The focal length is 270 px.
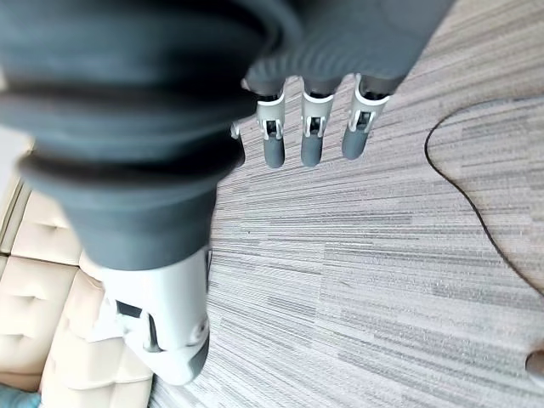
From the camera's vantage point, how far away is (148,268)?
0.230 feet

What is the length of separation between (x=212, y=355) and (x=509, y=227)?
3.296 ft

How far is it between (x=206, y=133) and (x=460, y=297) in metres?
0.689

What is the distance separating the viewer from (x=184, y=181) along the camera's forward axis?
62 millimetres

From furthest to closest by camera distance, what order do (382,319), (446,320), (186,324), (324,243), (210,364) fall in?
(210,364)
(324,243)
(382,319)
(446,320)
(186,324)

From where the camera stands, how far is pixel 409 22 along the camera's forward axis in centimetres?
6.1

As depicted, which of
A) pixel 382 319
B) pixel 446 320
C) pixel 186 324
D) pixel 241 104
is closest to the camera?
pixel 241 104

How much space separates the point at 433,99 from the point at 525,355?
1.956ft

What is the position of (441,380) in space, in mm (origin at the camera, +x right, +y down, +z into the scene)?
(374, 333, 548)

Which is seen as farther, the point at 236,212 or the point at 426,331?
the point at 236,212

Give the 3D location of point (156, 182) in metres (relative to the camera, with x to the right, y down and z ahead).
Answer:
(-0.022, -0.007, 0.059)

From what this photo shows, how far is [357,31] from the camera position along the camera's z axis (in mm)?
64

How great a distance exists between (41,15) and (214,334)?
117.1 centimetres

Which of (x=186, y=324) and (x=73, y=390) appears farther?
(x=73, y=390)

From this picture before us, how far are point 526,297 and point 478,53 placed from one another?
56.6cm

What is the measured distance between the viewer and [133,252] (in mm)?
67

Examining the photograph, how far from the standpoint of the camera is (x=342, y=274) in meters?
0.764

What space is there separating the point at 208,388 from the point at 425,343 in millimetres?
799

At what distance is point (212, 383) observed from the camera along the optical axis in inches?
40.16

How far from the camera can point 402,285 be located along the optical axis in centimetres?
64.9

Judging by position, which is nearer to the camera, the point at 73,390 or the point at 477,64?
the point at 477,64

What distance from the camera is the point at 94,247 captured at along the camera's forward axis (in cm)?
7.1

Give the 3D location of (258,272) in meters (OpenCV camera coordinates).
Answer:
(0.004, 0.208, 0.999)
